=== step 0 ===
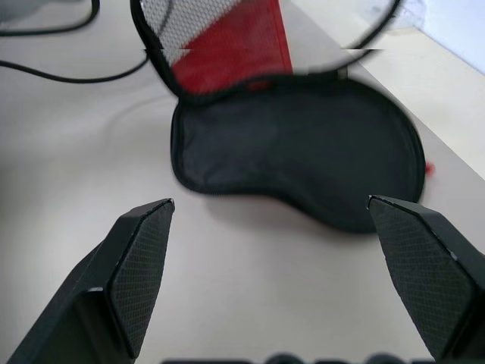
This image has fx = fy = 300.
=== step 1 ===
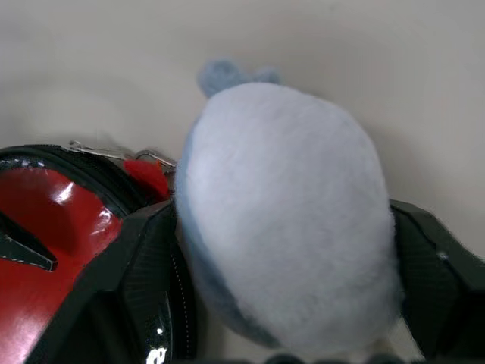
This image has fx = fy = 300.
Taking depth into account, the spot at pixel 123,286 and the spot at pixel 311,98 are 3 inches apart.
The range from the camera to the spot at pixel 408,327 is 3 inches.
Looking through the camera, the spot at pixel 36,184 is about 6 inches away.
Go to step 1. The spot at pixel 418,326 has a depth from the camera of 3 inches.
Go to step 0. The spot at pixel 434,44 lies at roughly 24 inches from the camera.
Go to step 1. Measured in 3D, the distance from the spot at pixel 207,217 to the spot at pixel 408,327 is 2 inches.
